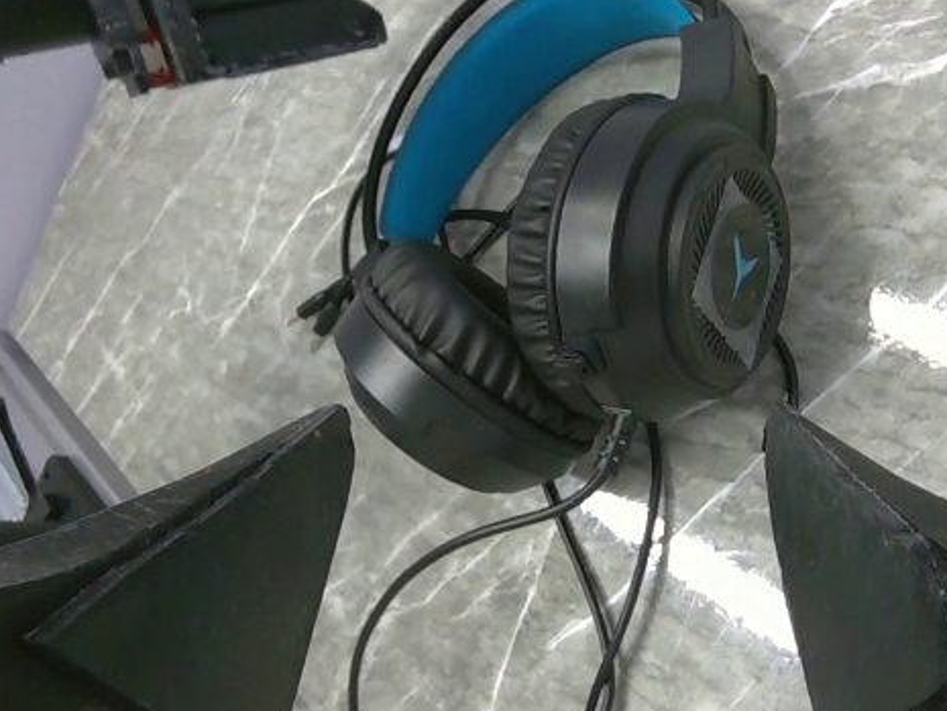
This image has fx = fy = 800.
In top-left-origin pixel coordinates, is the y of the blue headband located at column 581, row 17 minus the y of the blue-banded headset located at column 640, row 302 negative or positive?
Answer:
negative
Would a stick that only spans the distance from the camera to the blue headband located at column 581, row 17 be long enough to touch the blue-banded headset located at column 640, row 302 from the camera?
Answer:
yes
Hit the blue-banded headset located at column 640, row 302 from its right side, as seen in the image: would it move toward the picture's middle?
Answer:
yes
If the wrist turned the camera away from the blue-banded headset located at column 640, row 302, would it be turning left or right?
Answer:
left
